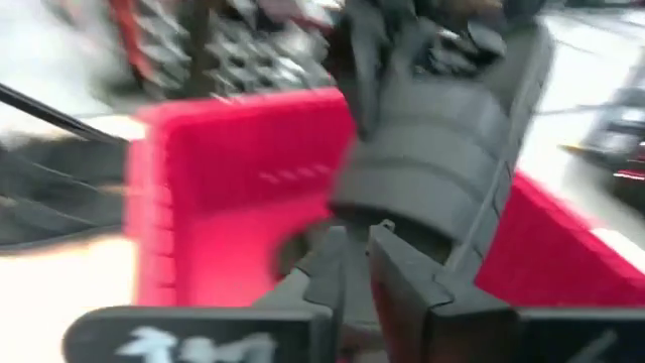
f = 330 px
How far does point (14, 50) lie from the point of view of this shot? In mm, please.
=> 2946 millimeters
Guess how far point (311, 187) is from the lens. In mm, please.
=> 608 millimeters
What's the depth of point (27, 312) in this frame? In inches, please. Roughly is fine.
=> 17 inches
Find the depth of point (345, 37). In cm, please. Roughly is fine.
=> 22 centimeters
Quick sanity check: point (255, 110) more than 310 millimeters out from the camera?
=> yes
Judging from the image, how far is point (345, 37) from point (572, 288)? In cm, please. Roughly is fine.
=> 36 centimeters
